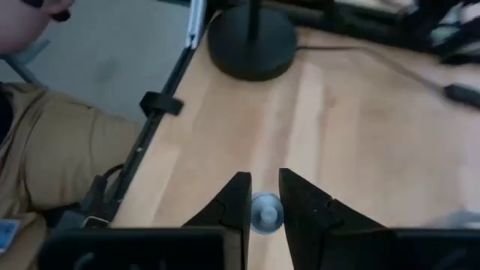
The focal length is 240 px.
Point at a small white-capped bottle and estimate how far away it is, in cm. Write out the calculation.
Position in the image: (264, 212)
Edges: (267, 193), (267, 234)
Size in the image = 234 - 193 = 41 px
Actual size ≈ 1.6 cm
Depth = focal length * actual size / size in the image = 240 * 1.6 / 41 = 9.4 cm
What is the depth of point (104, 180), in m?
0.28
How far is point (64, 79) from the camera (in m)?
1.26
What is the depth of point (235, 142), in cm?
33.1
